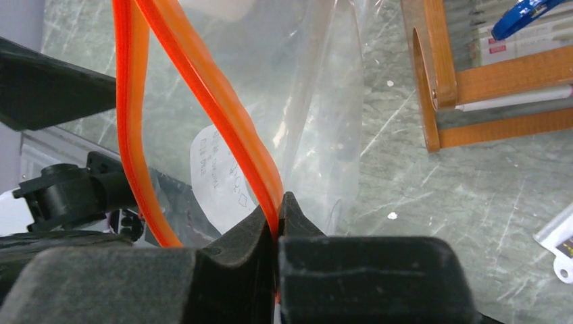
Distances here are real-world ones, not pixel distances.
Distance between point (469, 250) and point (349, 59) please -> ~10.4 inches
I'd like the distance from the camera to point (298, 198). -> ~15.7 inches
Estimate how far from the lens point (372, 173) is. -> ~14.2 inches
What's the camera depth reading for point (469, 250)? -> ~13.2 inches
